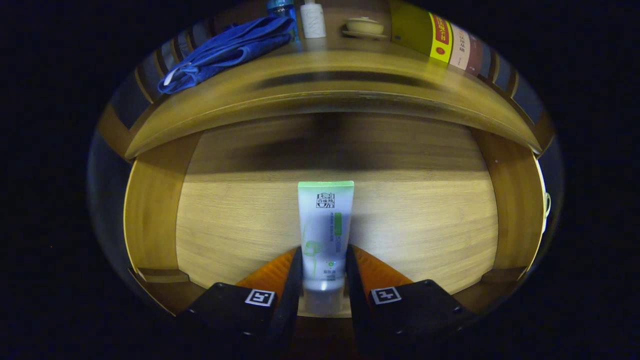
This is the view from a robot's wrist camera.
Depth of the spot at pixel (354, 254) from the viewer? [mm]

Roughly 125 mm.

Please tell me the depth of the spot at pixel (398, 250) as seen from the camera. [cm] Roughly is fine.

Roughly 15 cm.

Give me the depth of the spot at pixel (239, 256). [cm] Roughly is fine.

Roughly 16 cm.

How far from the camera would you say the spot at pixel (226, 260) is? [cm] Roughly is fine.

Roughly 15 cm.

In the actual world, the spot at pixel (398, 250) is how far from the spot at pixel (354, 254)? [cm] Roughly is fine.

Roughly 6 cm.

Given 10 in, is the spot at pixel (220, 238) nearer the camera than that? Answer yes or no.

Yes.

